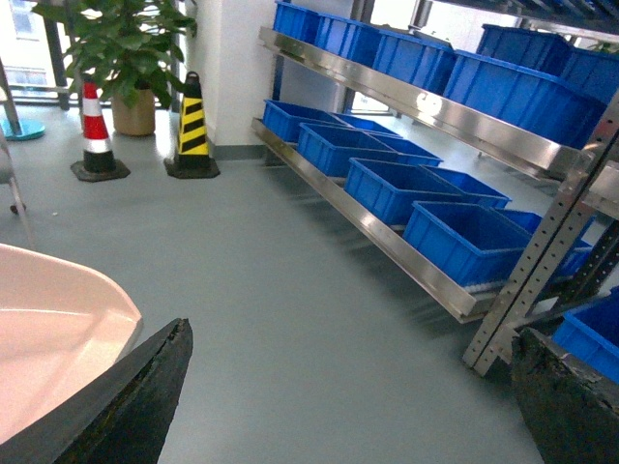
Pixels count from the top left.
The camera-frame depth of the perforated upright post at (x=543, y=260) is 1.291 metres.
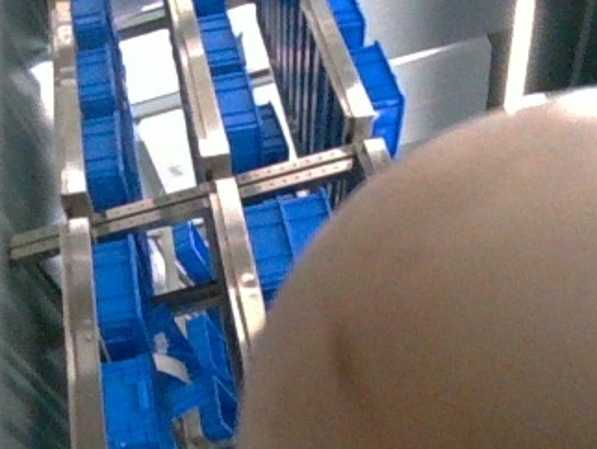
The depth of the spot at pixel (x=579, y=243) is 0.067 metres.
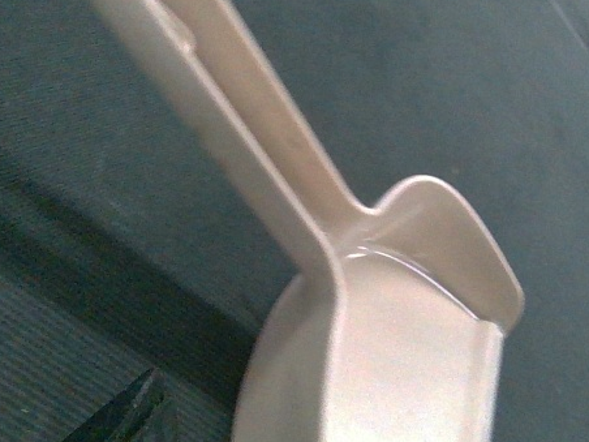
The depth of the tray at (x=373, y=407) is 0.240 metres.
